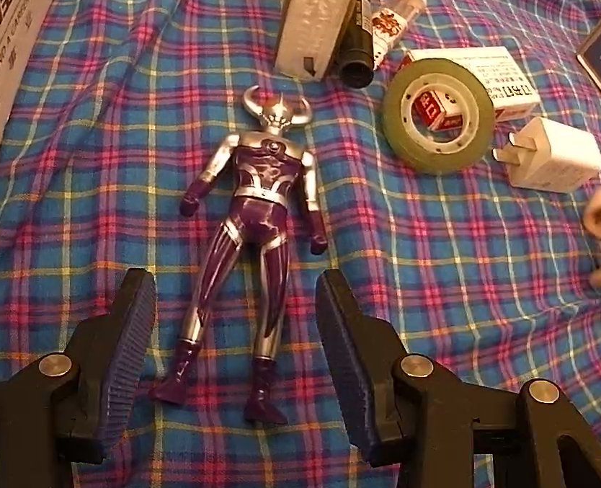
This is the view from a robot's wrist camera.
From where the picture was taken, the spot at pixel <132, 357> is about 9.1 cm away.
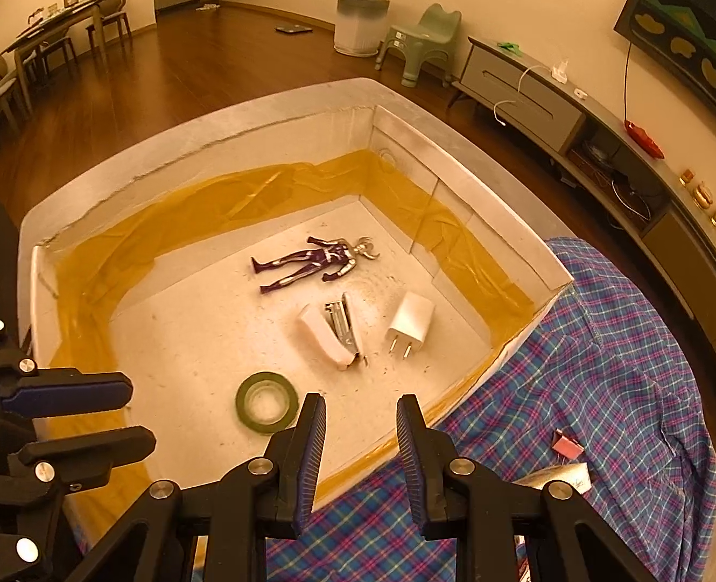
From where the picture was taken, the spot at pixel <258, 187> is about 26.8 cm away.
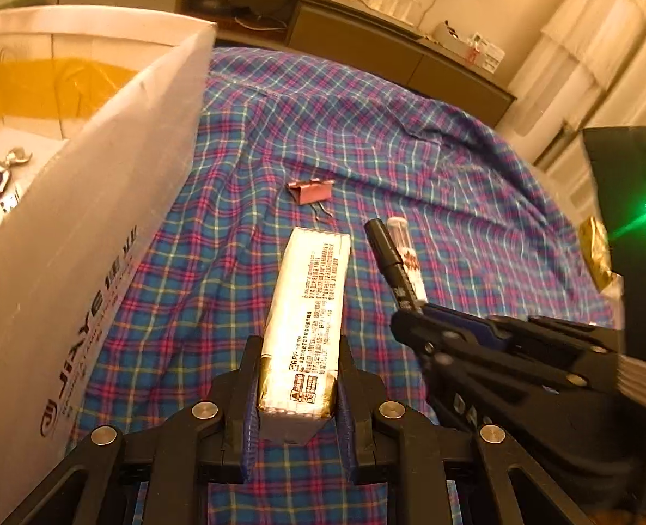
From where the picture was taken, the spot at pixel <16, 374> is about 6.0 cm away.
